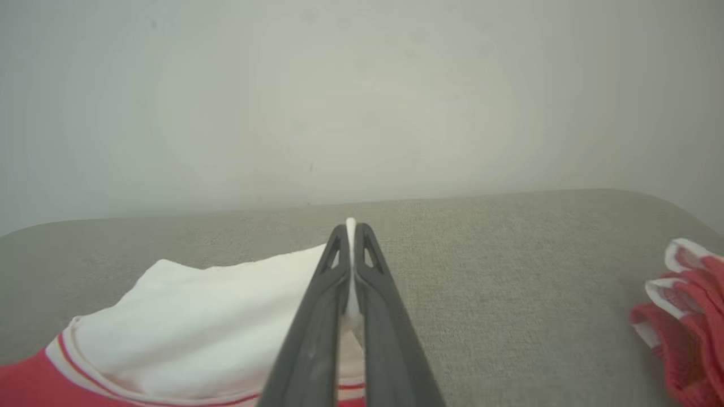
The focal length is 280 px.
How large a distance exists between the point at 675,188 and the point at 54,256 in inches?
38.82

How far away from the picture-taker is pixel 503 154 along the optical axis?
46.6 centimetres

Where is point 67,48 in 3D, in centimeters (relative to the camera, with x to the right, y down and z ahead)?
(-50.5, -30.0, 44.0)

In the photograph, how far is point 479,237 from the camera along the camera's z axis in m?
0.283

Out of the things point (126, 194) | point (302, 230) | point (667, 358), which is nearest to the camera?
point (667, 358)

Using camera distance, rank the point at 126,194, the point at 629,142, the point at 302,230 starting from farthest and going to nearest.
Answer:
1. the point at 126,194
2. the point at 629,142
3. the point at 302,230

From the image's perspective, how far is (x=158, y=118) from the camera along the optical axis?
19.55 inches

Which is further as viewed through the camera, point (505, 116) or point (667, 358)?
point (505, 116)

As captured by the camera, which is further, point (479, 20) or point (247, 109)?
point (247, 109)

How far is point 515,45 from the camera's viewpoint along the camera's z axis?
0.382 m

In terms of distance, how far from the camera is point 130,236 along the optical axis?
1.230 ft

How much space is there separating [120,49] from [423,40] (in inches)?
19.20

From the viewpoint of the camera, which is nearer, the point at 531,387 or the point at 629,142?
the point at 531,387

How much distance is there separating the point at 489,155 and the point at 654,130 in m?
0.256

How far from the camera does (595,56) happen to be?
376 mm

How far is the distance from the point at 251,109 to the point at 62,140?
427mm

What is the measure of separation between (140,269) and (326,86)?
35.7cm

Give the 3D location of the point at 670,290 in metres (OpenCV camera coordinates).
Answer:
(0.183, 0.039, 0.156)

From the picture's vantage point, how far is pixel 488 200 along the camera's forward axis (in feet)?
1.158

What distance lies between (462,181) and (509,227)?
0.735 ft

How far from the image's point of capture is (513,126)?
441mm

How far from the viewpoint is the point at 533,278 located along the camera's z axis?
231mm

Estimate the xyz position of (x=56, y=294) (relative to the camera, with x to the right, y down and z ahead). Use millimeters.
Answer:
(-333, 76, 285)
